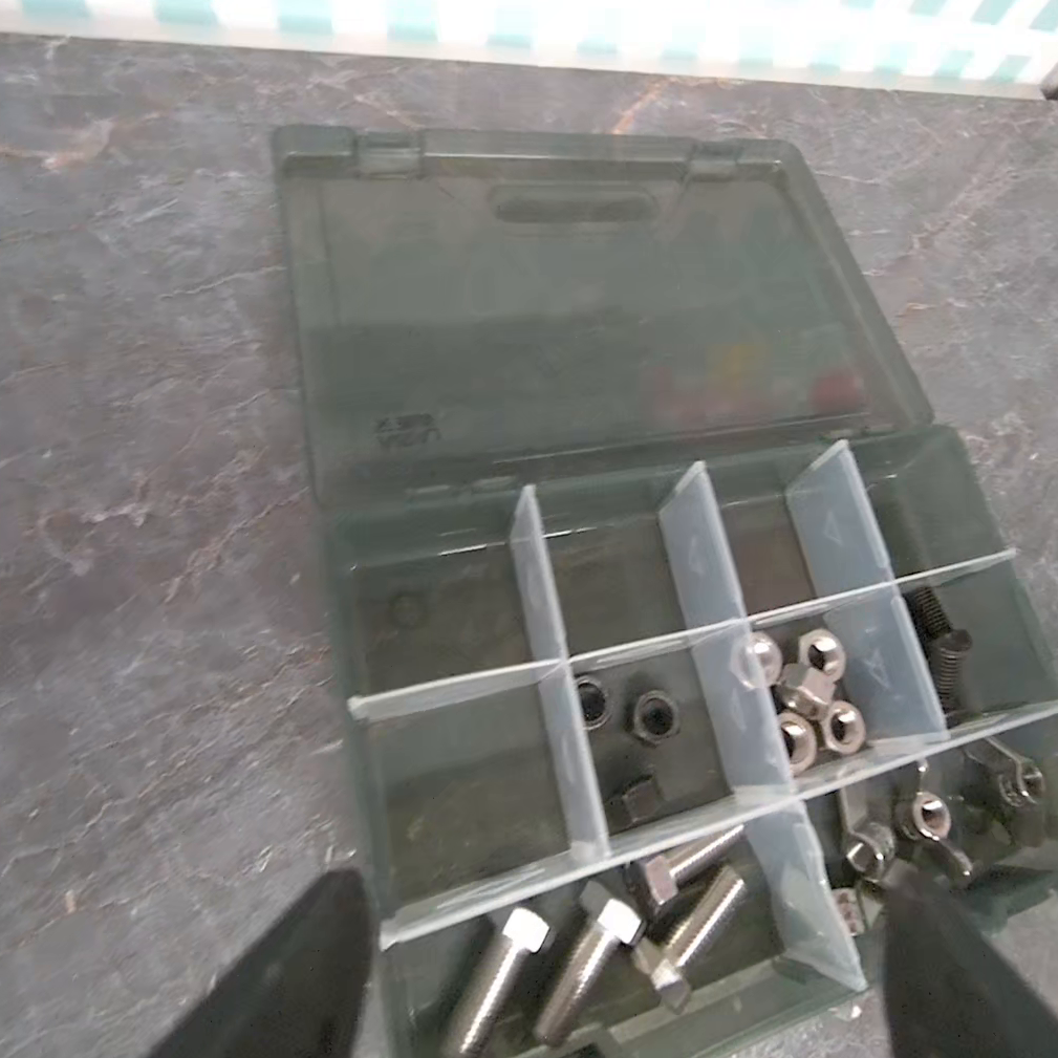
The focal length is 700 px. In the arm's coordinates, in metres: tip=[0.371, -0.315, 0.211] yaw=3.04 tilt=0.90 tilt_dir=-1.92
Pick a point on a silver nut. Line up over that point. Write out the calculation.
Silver nut: pixel (818, 648)
Going straight down, the gripper lands at: (463, 864)
Gap right in the picture ≈ 0.158 m
Gap up in the picture ≈ 0.083 m
Picture right, in the arm's axes = (cos(yaw), sin(yaw)) = (cos(3.04), sin(3.04)) = (-0.995, 0.101)
Picture up, in the arm's axes = (-sin(yaw), cos(yaw)) = (-0.101, -0.995)
Move = gap right × picture right + gap up × picture up = 0.158 × (-0.995, 0.101) + 0.083 × (-0.101, -0.995) = (-0.166, -0.067) m
Target = tip + move = (0.371, -0.315) + (-0.166, -0.067) = (0.205, -0.382) m
Distance to move = √((-0.166)² + (-0.067)²) = 0.179 m
Lined up already (within 0.02 m)? 0.179 ≥ 0.02, so no
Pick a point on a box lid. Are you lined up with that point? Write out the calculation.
Box lid: pixel (574, 303)
Going straight down, the gripper lands at: (463, 864)
Gap right in the picture ≈ 0.038 m
Gap up in the picture ≈ 0.248 m
Picture right, in the arm's axes = (cos(yaw), sin(yaw)) = (cos(3.04), sin(3.04)) = (-0.995, 0.101)
Picture up, in the arm's axes = (-sin(yaw), cos(yaw)) = (-0.101, -0.995)
Move = gap right × picture right + gap up × picture up = 0.038 × (-0.995, 0.101) + 0.248 × (-0.101, -0.995) = (-0.063, -0.243) m
Target = tip + move = (0.371, -0.315) + (-0.063, -0.243) = (0.308, -0.558) m
Distance to move = √((-0.063)² + (-0.243)²) = 0.251 m
Lined up (within 0.02 m)? 0.251 ≥ 0.02, so no
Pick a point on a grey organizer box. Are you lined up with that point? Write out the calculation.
Grey organizer box: pixel (601, 521)
Going straight down, the gripper lands at: (463, 864)
Gap right in the picture ≈ 0.053 m
Gap up in the picture ≈ 0.134 m
Picture right, in the arm's axes = (cos(yaw), sin(yaw)) = (cos(3.04), sin(3.04)) = (-0.995, 0.101)
Picture up, in the arm's axes = (-sin(yaw), cos(yaw)) = (-0.101, -0.995)
Move = gap right × picture right + gap up × picture up = 0.053 × (-0.995, 0.101) + 0.134 × (-0.101, -0.995) = (-0.066, -0.128) m
Target = tip + move = (0.371, -0.315) + (-0.066, -0.128) = (0.305, -0.443) m
Distance to move = √((-0.066)² + (-0.128)²) = 0.144 m
Lined up (within 0.02 m)? 0.144 ≥ 0.02, so no
